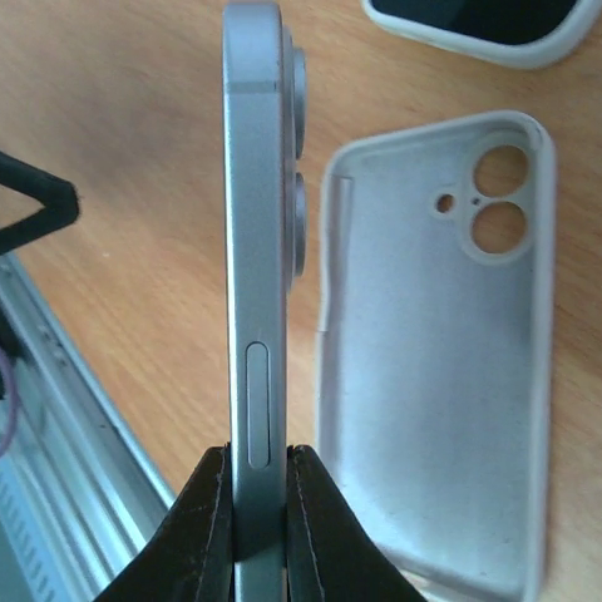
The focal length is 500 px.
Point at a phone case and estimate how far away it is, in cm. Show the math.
Position in the image: (437, 331)
Opposite edges: (319, 351), (550, 358)
Size in pixels = √((550 − 319)² + (358 − 351)²) = 231 px
Actual size ≈ 8.0 cm
Distance = focal length × actual size / size in pixels = 500 × 8.0 / 231 = 17.3 cm
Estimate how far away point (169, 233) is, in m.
0.256
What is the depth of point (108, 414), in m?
0.296
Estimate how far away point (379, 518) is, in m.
0.175
